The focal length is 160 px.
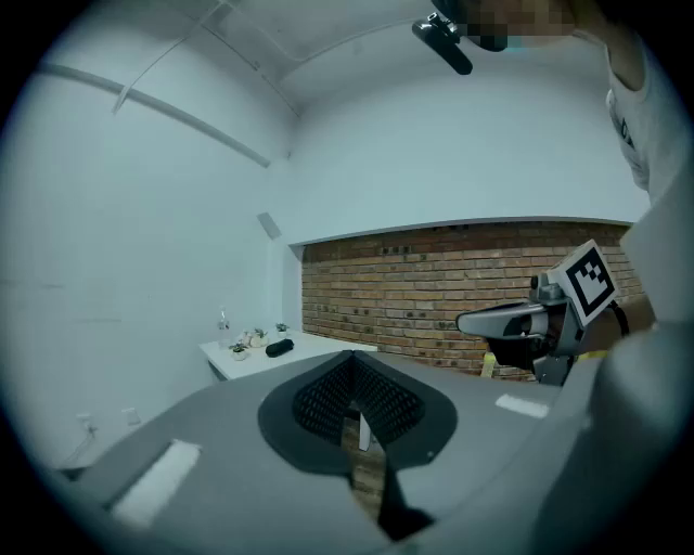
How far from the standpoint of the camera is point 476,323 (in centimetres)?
15.3

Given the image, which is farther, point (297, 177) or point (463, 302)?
point (297, 177)

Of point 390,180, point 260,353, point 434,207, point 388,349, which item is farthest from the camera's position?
point 388,349

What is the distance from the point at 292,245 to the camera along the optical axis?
125.4 centimetres

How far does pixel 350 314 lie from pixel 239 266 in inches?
33.89

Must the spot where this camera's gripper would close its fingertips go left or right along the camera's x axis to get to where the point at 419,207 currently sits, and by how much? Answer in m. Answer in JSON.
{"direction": "right", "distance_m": 0.378}

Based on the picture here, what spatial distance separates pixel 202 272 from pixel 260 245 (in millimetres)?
486

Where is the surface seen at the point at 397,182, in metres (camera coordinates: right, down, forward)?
(0.290, -0.538, 0.860)

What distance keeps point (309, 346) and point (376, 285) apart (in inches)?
21.85

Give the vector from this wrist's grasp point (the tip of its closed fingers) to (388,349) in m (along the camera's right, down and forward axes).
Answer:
(0.258, 0.437, 0.880)

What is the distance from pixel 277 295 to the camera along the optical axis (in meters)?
1.20

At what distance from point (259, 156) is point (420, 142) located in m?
1.19

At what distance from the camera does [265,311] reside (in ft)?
3.91

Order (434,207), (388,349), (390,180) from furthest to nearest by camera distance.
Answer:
(388,349), (390,180), (434,207)

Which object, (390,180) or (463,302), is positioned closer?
(463,302)

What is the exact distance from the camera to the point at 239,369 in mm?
531

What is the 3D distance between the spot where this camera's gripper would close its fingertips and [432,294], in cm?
91.9

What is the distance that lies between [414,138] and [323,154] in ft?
2.29

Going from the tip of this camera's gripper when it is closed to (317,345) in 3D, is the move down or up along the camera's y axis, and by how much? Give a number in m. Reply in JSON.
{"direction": "down", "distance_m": 0.341}

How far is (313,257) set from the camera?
1307mm

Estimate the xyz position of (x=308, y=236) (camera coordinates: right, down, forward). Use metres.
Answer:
(-0.285, -0.273, 1.147)

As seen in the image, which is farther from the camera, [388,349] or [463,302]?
[388,349]

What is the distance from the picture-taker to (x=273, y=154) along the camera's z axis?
1156 mm

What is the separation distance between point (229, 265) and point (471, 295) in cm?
150.6

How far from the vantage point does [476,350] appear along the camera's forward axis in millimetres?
745

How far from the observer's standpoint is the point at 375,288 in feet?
3.46

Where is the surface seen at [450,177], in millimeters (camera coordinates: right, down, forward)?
(559, -530, 725)
